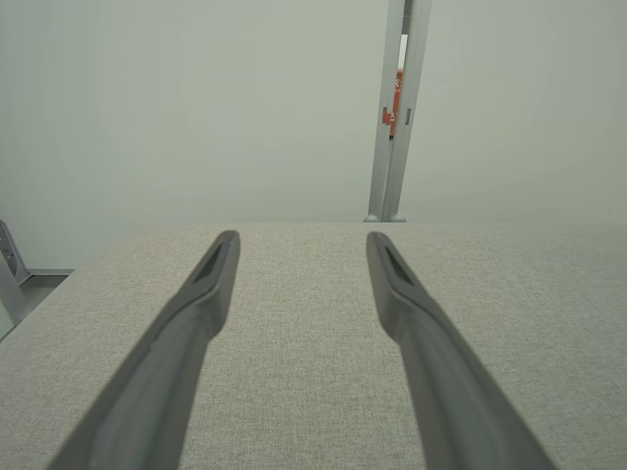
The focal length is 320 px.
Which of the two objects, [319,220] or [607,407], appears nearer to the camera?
[607,407]

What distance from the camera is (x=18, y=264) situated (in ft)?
2.784

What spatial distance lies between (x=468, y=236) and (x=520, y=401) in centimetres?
26.2

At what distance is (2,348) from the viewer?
290 mm

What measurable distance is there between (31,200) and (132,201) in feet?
0.909

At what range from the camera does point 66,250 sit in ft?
2.801

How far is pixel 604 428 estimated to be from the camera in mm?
228

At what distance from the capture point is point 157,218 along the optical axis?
81.6 centimetres

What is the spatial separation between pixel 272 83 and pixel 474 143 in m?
0.486

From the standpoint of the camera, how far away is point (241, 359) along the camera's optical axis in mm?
270

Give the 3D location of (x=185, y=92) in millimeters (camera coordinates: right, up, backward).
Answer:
(-281, 316, -672)

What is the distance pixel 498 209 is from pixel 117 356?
0.882 metres

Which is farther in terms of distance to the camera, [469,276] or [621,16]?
[621,16]

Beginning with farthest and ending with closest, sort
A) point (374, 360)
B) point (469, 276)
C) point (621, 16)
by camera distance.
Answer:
point (621, 16) > point (469, 276) > point (374, 360)

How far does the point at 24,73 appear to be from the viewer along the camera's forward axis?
2.064 feet

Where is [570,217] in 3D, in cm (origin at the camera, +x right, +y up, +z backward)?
(68.0, 4.8, -85.9)

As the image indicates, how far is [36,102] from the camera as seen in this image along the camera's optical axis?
660 millimetres

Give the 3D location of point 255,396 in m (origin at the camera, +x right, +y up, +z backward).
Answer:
(-0.043, -0.123, -0.242)

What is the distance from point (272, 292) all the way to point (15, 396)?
0.770ft

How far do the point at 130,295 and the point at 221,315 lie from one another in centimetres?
31.9

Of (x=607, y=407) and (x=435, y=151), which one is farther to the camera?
(x=435, y=151)

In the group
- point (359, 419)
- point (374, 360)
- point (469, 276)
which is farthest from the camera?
point (469, 276)

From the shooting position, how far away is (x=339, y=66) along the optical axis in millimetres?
663
